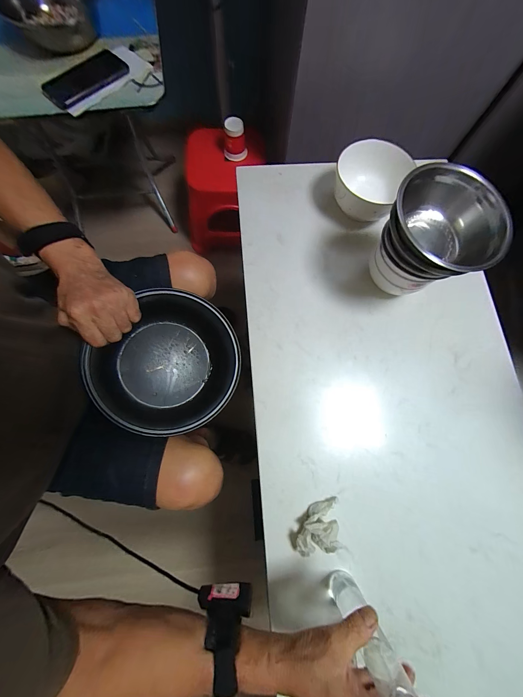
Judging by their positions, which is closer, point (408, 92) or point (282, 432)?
point (282, 432)

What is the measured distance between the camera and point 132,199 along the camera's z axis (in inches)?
38.13

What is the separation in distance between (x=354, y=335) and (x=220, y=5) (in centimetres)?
84.4

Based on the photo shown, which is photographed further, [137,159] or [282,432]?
[137,159]

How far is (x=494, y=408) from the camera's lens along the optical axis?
0.466 meters

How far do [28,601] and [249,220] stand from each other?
1.993 ft

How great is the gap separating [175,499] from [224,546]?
20.98 inches

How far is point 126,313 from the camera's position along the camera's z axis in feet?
1.103

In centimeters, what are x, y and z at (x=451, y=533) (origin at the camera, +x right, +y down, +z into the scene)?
(30.3, 29.4, 40.9)

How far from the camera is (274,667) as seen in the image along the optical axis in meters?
0.269

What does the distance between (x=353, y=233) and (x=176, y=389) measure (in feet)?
1.560

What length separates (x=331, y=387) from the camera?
460mm

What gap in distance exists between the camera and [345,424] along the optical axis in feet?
1.479

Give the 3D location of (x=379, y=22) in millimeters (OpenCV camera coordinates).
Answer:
(229, -636, 501)

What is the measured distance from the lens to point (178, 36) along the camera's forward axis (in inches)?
28.93

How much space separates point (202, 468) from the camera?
0.407m

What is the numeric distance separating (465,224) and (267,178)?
0.389 metres

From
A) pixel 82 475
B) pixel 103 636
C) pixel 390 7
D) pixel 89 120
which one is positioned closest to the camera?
pixel 103 636

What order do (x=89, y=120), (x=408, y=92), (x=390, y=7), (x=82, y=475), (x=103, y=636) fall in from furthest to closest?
(x=89, y=120) > (x=408, y=92) > (x=390, y=7) > (x=82, y=475) > (x=103, y=636)

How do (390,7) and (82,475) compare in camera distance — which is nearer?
(82,475)

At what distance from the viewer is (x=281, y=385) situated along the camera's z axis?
0.462 m

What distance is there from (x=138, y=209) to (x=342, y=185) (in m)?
0.844

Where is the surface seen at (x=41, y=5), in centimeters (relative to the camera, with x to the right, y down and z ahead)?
(-43.9, -68.6, 51.3)
